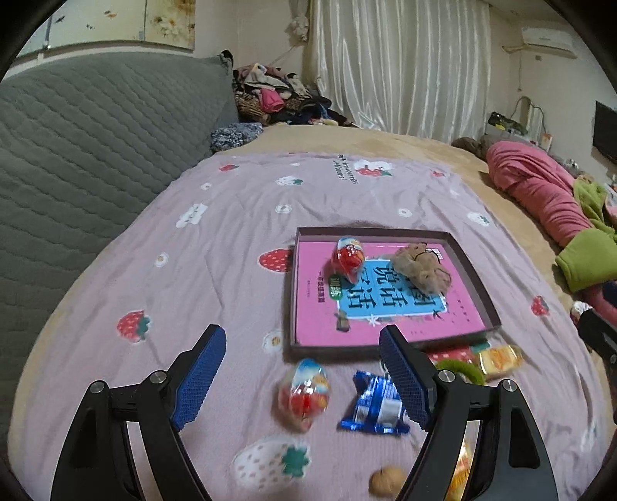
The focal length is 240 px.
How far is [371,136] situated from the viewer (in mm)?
1172

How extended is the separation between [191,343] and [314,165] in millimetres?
634

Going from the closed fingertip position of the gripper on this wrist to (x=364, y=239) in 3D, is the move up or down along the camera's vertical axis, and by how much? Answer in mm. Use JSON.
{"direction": "up", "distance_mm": 80}

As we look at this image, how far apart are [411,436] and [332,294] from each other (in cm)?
22.3

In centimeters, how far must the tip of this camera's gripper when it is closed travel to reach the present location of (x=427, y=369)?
7.2

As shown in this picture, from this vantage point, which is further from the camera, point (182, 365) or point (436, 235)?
point (436, 235)

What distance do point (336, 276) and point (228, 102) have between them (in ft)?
4.738

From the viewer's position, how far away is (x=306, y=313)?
31.7 centimetres

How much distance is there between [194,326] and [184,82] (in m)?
1.083

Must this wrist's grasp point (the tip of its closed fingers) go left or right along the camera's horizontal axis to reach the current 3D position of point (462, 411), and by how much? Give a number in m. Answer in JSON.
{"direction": "right", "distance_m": 0.050}

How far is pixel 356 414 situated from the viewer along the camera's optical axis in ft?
0.664

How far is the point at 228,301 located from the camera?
1.067ft

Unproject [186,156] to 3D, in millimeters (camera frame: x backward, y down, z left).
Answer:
(-820, -443, 486)

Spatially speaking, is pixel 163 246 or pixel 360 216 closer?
pixel 163 246

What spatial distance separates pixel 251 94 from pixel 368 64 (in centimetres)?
128.4

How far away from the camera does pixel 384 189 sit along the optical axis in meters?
0.584

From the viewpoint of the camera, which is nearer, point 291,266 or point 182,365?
point 182,365

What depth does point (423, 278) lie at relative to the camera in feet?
1.053

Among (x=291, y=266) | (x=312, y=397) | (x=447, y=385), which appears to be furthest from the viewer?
(x=291, y=266)

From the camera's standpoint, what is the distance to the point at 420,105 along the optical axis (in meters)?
1.942

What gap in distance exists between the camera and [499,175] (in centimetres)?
66.4

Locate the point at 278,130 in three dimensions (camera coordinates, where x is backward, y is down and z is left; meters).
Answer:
(-1.275, -0.808, 0.163)

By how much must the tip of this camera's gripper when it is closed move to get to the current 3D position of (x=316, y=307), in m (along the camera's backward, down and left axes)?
(-0.194, 0.026, -0.015)

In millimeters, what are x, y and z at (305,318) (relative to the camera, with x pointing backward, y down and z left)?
(-310, 73, -1)

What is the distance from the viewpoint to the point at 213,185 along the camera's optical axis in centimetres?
59.9

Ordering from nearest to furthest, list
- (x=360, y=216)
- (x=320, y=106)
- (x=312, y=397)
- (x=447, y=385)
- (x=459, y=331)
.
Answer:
1. (x=447, y=385)
2. (x=312, y=397)
3. (x=459, y=331)
4. (x=360, y=216)
5. (x=320, y=106)

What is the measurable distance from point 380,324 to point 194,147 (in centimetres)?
100.6
